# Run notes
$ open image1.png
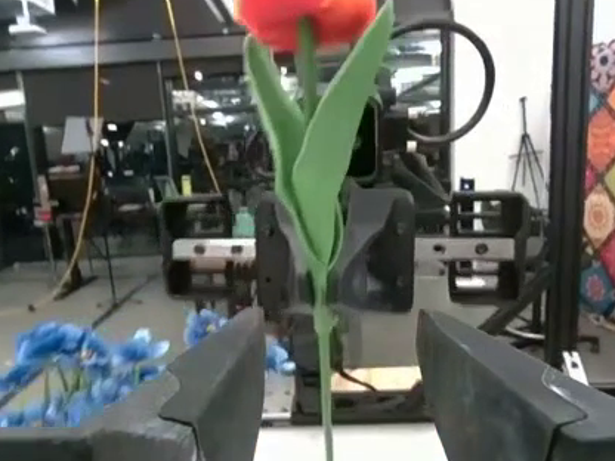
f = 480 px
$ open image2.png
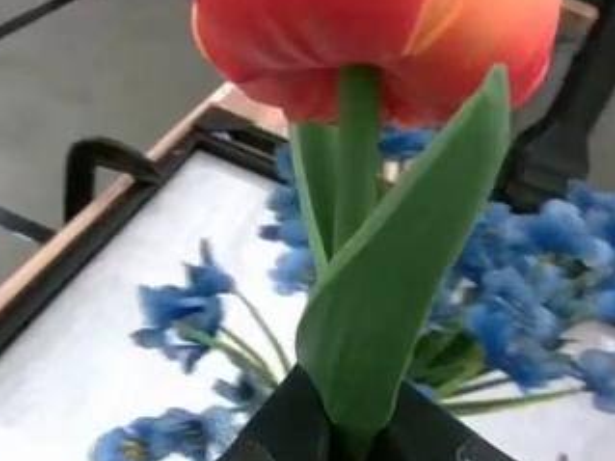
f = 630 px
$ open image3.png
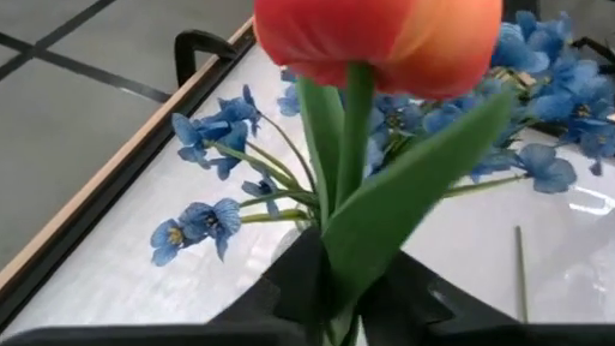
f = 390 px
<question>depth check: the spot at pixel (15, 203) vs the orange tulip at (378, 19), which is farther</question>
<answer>spot at pixel (15, 203)</answer>
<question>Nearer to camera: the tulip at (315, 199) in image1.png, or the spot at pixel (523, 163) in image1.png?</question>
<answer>tulip at (315, 199) in image1.png</answer>
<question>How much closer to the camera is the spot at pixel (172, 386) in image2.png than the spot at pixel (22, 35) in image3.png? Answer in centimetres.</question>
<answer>137.2</answer>
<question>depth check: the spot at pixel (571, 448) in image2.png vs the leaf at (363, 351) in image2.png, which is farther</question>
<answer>spot at pixel (571, 448) in image2.png</answer>
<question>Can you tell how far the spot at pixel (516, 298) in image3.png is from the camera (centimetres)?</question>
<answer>44.3</answer>
